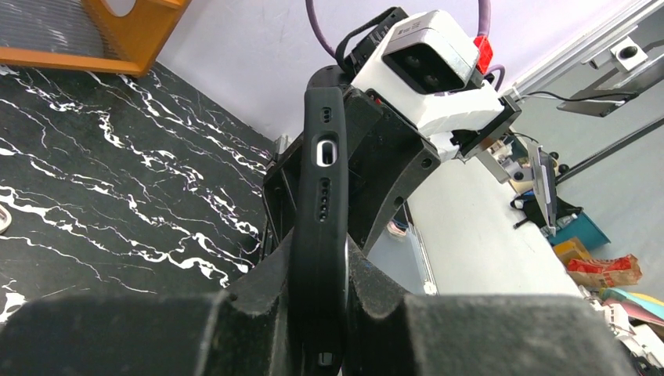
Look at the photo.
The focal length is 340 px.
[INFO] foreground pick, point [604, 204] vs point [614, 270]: Point [614, 270]
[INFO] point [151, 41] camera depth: 1.7 feet
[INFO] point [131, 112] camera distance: 1.7 feet
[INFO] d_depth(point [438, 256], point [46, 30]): 7.4 feet
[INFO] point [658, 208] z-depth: 7.3 feet
